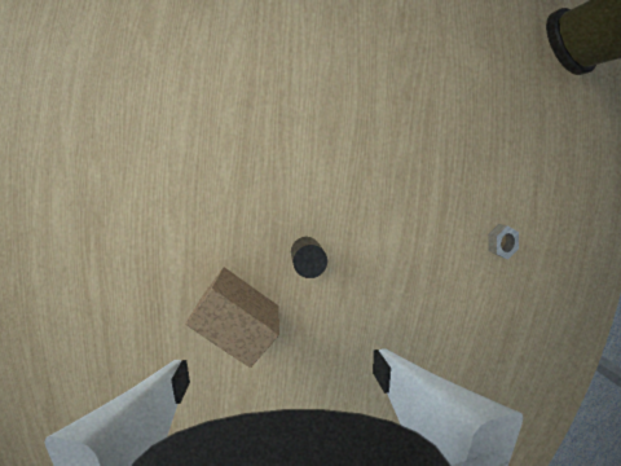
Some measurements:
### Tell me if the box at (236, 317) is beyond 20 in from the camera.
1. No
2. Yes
1

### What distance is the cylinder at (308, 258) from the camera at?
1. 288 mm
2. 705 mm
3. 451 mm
1

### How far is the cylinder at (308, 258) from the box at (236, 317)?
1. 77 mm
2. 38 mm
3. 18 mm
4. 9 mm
1

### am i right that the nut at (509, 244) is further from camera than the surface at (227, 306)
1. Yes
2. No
1

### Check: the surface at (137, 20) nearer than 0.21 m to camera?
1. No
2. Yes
1

